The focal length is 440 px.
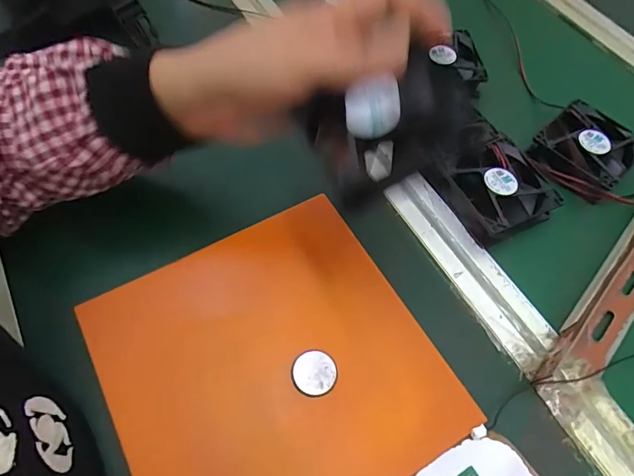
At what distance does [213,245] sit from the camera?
1.075ft

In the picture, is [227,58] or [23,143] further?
[23,143]

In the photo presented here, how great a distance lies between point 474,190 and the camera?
37.2cm

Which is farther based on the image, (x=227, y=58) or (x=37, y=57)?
(x=37, y=57)

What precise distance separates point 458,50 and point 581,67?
29.9 cm

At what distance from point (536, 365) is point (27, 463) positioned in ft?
1.040

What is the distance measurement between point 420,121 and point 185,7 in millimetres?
460

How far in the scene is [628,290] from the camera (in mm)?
346

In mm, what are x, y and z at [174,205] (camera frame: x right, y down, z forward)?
(-134, -30, 408)

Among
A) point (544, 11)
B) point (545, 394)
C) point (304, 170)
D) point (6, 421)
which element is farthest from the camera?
point (544, 11)

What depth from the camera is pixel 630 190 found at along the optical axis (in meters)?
0.398

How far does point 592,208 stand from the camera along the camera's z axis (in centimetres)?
40.1

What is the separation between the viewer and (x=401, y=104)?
0.723ft

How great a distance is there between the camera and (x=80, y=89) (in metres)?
0.260

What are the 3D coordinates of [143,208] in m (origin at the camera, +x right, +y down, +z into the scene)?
(-0.161, -0.027, 0.404)

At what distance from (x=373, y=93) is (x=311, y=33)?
0.157 ft

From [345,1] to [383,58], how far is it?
39mm

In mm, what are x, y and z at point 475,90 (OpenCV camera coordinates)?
(162, -150, 443)

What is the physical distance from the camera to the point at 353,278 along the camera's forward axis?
0.314 meters

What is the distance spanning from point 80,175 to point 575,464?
0.381m

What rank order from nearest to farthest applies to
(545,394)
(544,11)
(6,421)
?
(6,421)
(545,394)
(544,11)

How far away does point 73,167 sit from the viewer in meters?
0.283

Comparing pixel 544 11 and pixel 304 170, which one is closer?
pixel 304 170
